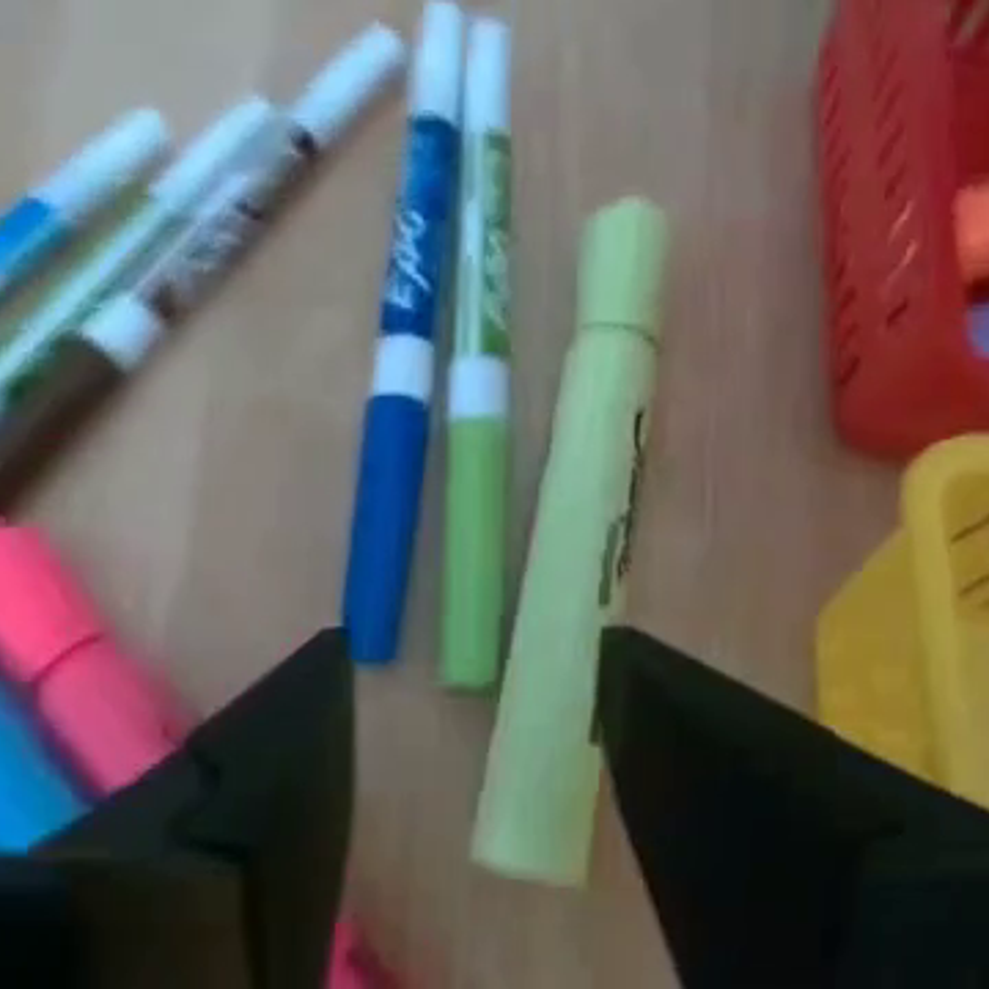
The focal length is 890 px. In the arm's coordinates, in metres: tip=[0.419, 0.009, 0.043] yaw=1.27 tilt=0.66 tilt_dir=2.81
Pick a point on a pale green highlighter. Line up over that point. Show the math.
Pale green highlighter: pixel (570, 575)
Where the gripper would land: (437, 699)
Gap right in the picture ≈ 0.021 m
Gap up in the picture ≈ 0.019 m
Picture right, in the arm's axes = (cos(yaw), sin(yaw)) = (cos(1.27), sin(1.27)) = (0.296, 0.955)
Picture up, in the arm's axes = (-sin(yaw), cos(yaw)) = (-0.955, 0.296)
Move = gap right * picture right + gap up * picture up = 0.021 * (0.296, 0.955) + 0.019 * (-0.955, 0.296) = (-0.012, 0.026) m
Goal = tip + move = (0.419, 0.009) + (-0.012, 0.026) = (0.407, 0.035) m
Distance to move = sqrt((-0.012)^2 + 0.026^2) = 0.029 m
Already lined up (within 0.02 m)? 0.029 >= 0.02, so no
